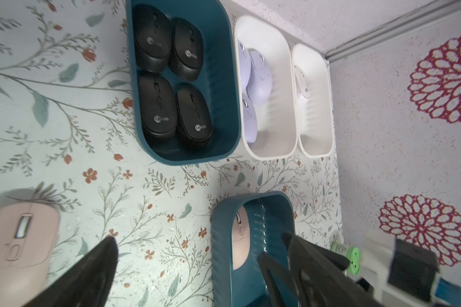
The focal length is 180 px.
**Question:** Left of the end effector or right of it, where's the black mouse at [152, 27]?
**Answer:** Left.

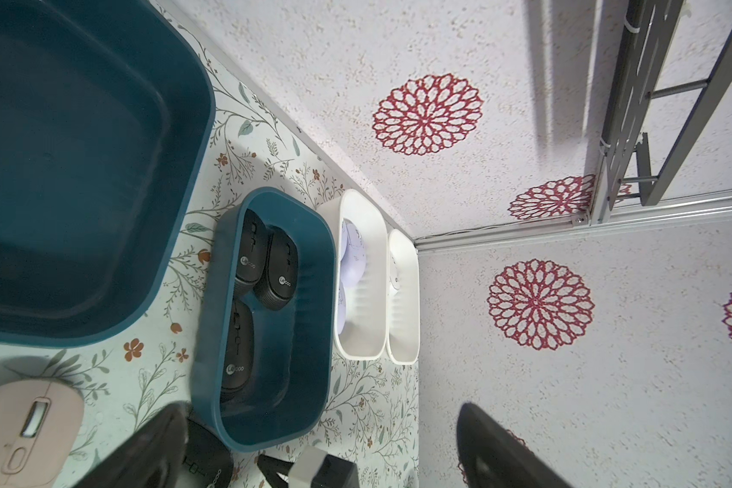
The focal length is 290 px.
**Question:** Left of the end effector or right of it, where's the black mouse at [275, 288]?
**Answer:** Left.

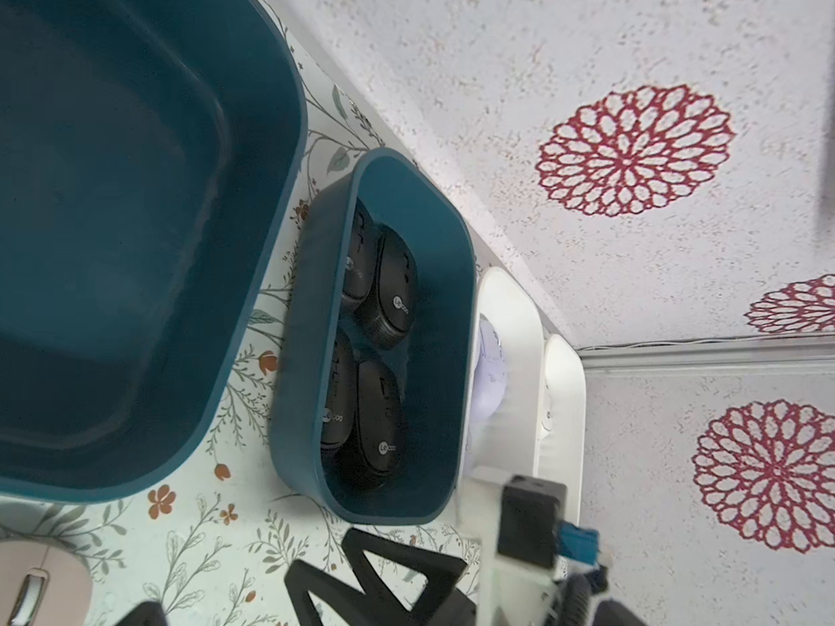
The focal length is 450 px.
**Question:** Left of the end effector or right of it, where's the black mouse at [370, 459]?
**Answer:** Left.

